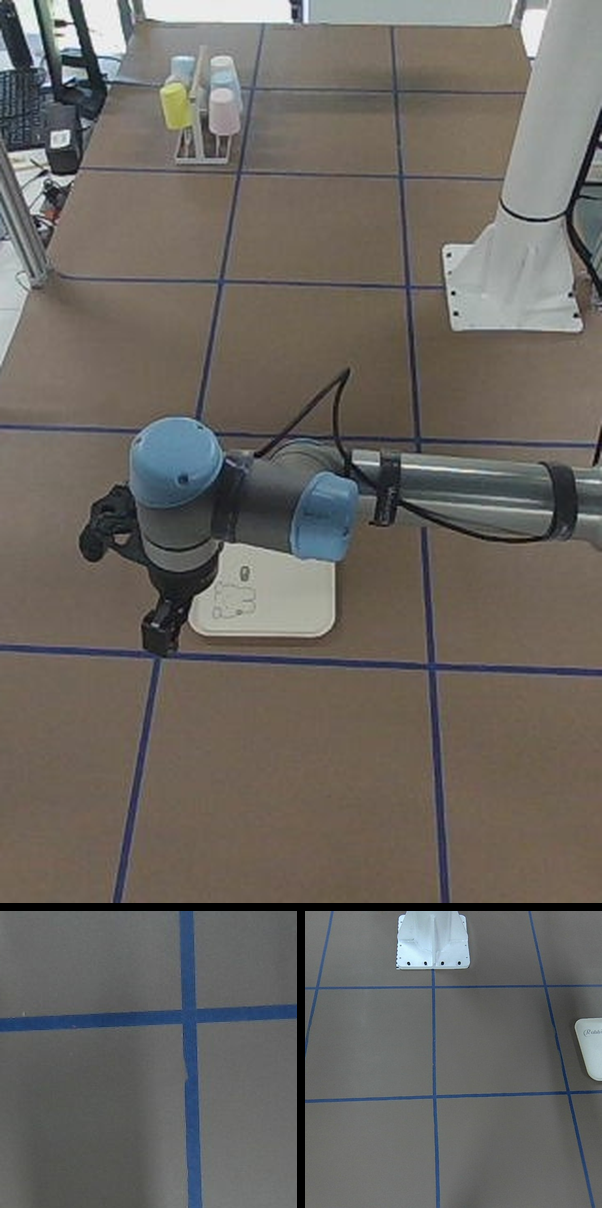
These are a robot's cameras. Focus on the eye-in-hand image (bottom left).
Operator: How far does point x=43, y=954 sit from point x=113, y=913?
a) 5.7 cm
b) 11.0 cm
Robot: a
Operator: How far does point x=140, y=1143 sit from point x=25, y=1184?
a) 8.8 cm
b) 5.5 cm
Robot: a
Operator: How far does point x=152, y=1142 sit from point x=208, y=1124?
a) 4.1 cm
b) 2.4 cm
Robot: a
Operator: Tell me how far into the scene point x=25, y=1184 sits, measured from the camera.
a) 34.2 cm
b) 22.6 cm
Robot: a
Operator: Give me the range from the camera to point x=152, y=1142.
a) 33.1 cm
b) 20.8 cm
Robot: a
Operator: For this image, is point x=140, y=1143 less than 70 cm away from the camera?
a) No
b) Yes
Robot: b
